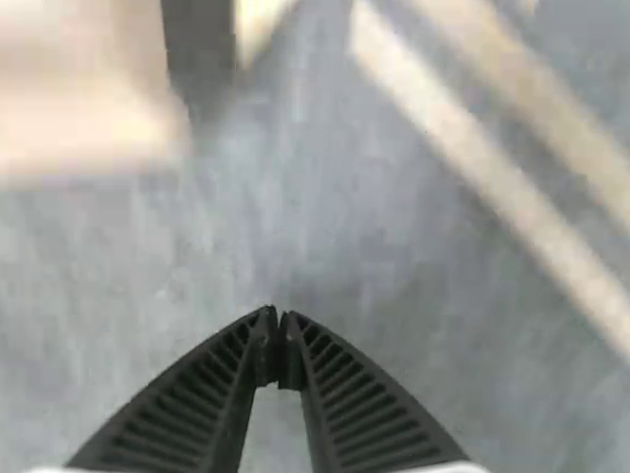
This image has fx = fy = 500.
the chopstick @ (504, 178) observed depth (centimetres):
15.4
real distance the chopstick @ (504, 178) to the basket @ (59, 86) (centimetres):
14.2
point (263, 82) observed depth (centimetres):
15.7
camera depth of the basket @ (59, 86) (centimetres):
15.7
